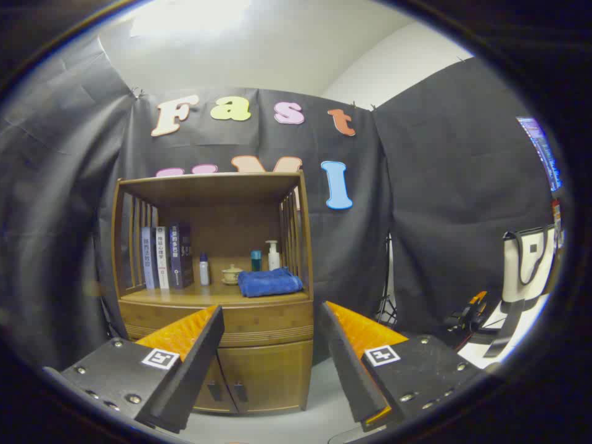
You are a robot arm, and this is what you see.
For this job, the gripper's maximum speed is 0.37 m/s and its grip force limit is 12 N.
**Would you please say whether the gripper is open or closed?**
The gripper is open, with a wide gap between its two fingers.

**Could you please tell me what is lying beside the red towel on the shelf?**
The towel on the shelf is actually blue, not red, and there are small bottles and a lidded pot near it.

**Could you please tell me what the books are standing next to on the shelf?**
The books are standing next to a small bottle on the shelf of the wooden cabinet.

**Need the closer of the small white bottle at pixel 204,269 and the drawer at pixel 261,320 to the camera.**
The drawer

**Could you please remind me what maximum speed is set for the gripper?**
The gripper's maximum speed is set to 0.37 m/s.

